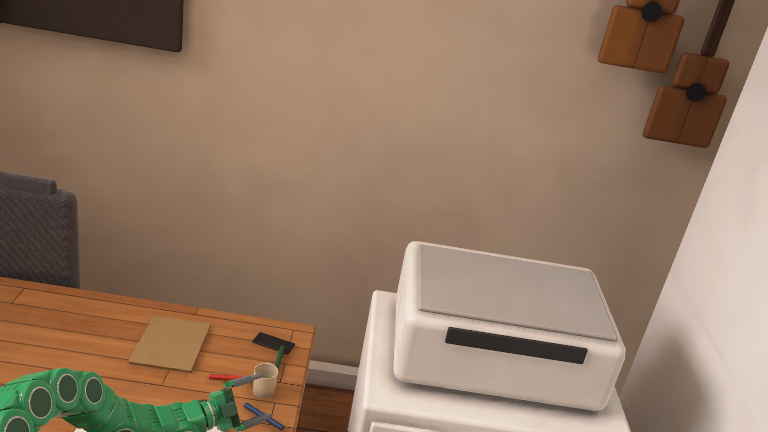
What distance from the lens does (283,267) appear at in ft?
10.644

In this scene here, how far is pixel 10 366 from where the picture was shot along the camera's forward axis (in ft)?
6.969

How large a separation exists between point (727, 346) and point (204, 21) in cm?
208.5

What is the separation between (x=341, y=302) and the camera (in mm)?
3317

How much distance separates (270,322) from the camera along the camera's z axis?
8.212 feet

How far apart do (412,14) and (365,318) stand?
137.8 cm

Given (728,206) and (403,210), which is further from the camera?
(403,210)

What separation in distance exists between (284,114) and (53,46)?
0.913 meters

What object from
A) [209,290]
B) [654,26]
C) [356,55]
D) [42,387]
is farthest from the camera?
[209,290]

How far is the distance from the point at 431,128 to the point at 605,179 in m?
0.742

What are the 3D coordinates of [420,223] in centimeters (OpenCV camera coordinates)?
(15.4, 3.2, 311.8)

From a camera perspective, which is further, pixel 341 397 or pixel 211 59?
pixel 341 397

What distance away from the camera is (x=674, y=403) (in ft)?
7.534

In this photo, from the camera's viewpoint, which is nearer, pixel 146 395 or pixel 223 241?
pixel 146 395

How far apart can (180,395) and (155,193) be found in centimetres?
120.7

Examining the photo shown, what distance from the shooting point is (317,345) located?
343.2cm

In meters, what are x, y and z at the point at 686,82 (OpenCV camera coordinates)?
(1.099, -0.485, 2.677)

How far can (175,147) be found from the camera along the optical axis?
300.2cm

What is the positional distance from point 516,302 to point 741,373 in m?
0.624

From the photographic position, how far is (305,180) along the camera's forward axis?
3.047 metres

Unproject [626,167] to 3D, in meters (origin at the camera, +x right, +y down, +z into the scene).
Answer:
(0.976, -0.195, 2.965)

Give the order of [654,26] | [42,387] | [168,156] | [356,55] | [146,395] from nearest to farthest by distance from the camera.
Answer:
[42,387] < [146,395] < [654,26] < [356,55] < [168,156]

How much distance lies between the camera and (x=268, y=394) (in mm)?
2170
